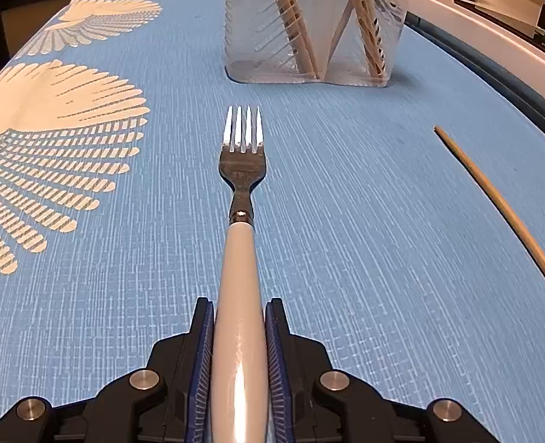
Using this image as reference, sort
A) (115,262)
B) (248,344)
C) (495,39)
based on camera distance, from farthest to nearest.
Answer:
(495,39)
(115,262)
(248,344)

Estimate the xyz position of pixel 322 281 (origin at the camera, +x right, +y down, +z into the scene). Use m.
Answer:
(0.020, 0.023, 0.143)

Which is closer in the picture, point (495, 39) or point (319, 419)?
point (319, 419)

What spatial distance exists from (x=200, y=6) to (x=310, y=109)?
1.011 feet

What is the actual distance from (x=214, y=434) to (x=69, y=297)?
76 mm

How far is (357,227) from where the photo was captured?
0.167 m

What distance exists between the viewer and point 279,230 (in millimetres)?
161

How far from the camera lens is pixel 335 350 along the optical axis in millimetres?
122

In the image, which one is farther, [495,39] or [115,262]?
[495,39]

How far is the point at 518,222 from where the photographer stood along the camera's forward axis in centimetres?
18.2

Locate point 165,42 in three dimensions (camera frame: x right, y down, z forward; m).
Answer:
(-0.102, -0.177, 0.326)

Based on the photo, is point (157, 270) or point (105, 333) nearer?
point (105, 333)

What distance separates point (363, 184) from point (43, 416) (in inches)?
6.84

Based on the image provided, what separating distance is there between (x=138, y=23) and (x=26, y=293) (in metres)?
0.361

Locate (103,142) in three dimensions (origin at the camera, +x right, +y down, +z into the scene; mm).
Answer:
(-98, -46, 197)

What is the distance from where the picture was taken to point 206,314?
0.368 feet

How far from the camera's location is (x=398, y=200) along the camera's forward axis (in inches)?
7.27

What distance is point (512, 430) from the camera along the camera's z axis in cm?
10.0

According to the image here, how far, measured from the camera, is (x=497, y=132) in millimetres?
263

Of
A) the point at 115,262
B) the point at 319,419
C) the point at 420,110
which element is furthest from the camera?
the point at 420,110

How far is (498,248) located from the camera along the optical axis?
6.62 inches

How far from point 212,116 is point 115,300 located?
0.460ft

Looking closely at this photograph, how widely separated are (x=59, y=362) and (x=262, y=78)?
238mm
